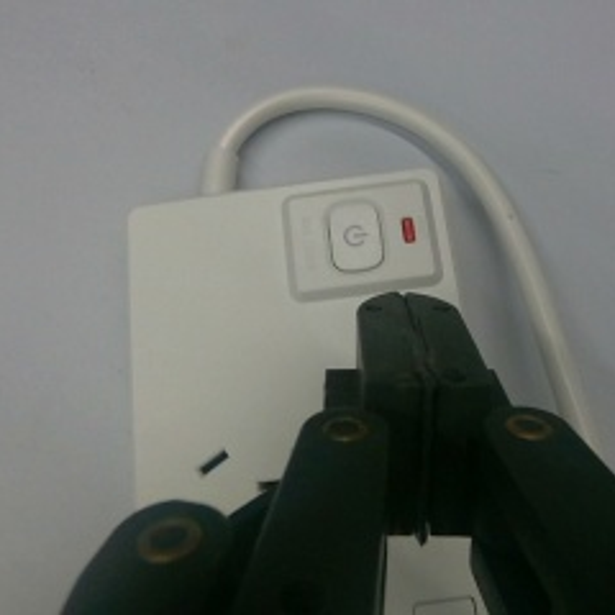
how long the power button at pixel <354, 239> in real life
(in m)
0.02 meters
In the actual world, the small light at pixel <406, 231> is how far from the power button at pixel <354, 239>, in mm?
13 millimeters
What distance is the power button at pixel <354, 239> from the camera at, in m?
0.14 meters
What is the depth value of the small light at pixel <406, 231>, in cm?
14 centimeters
